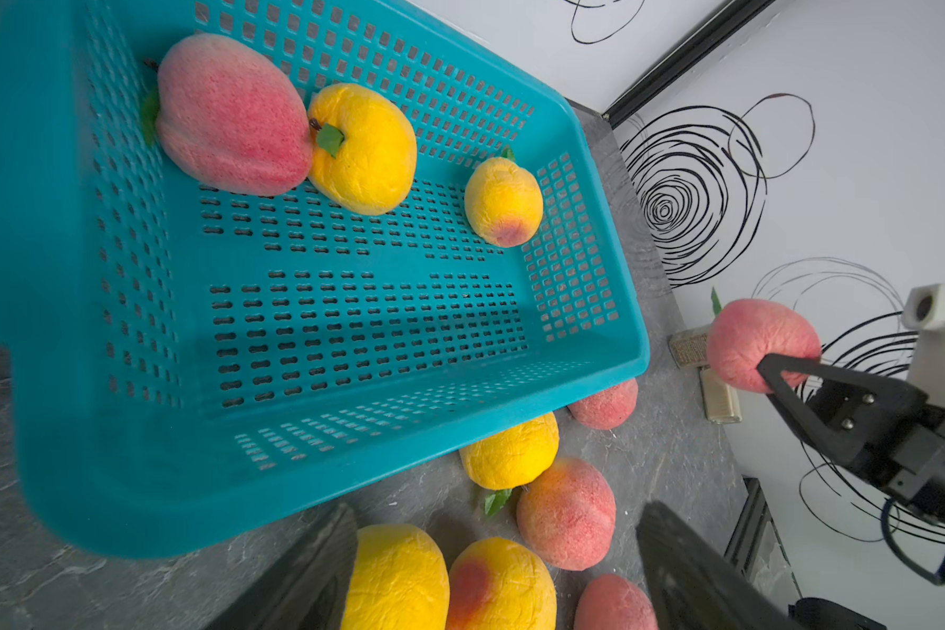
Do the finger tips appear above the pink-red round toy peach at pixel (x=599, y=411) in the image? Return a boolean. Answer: false
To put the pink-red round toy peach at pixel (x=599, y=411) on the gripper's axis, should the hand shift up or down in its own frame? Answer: down
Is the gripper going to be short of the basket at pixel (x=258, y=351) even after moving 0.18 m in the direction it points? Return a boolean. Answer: false
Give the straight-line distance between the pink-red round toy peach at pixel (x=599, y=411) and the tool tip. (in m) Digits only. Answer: 0.274
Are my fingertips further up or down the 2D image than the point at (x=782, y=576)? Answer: up
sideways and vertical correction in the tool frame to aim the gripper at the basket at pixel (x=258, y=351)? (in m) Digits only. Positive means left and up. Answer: [0.145, -0.028]
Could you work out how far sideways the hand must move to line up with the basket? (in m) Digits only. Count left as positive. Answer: 0.145
